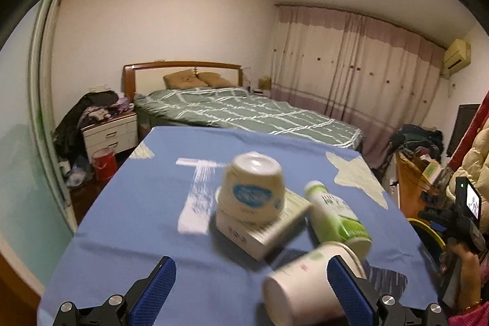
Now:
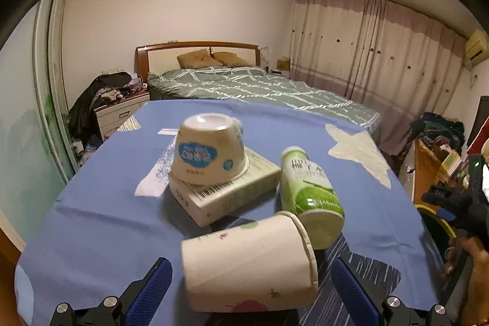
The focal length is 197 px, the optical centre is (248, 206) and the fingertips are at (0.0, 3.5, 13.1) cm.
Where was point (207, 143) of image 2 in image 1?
[263, 186]
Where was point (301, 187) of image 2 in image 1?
[339, 221]
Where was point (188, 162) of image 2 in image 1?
[244, 202]
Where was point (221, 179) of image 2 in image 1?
[271, 216]
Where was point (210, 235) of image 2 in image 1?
[292, 268]
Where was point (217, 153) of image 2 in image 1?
[272, 194]
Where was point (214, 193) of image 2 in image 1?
[269, 229]
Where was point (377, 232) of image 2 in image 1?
[385, 247]
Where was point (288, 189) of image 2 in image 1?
[327, 222]
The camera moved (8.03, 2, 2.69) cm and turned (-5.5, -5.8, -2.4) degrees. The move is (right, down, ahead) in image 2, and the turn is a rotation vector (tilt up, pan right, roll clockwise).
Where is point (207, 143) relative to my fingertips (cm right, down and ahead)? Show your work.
In image 1: (263, 186)
Lens distortion: small
Without the rotation = (263, 186) rotated by (5.5, 5.8, 2.4) degrees = (285, 167)
Parallax in x = 285 - 207 = 78 px
Pixels from centre = 285 - 248 = 37 px
Depth = (focal length * move right - pixels from centre * move ahead) / parallax = (197 * 8.03 - 37 * 2.69) / 78 = (1581.91 - 99.53) / 78 = 1482.38 / 78 = 19.0 cm
Right of the camera ≈ -4.2 cm
Down from the camera ≈ -6.4 cm
Offset = (right, down, depth) - fingertips = (-4.2, -6.4, 19.0) - (0.0, 3.5, 13.1) = (-4.2, -9.9, 5.9) cm
If I closed now, would that point be between the fingertips? no
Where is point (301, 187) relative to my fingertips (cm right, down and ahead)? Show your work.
In image 1: (339, 221)
Lens distortion: too large to triangulate
Depth ≈ 17.8 cm
Right of the camera = (x - centre x) * depth / focal length = (301 - 248) * 17.8 / 197 = 4.8 cm
Down from the camera = (y - centre y) * depth / focal length = (187 - 206) * 17.8 / 197 = -1.7 cm
Offset = (right, down, depth) - fingertips = (4.8, -1.7, 17.8) - (0.0, 3.5, 13.1) = (4.8, -5.2, 4.7) cm
If I closed now, would that point be between the fingertips? no
